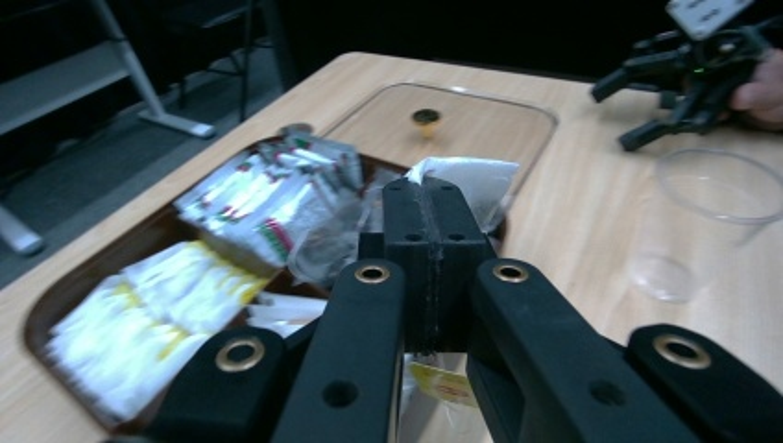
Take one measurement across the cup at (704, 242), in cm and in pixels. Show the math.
Actual size ≈ 10.4 cm
Edges: (689, 299), (729, 151)
Size in the image = √((729 − 689)² + (299 − 151)²) = 153 px
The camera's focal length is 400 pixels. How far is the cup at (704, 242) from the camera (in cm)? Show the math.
Depth = focal length × actual size / size in the image = 400 × 10.4 / 153 = 27.2 cm
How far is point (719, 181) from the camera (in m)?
0.269
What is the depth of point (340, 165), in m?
0.333
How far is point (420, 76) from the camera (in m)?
0.593
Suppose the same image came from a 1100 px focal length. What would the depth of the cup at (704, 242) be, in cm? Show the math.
Depth = focal length × actual size / size in the image = 1100 × 10.4 / 153 = 74.8 cm
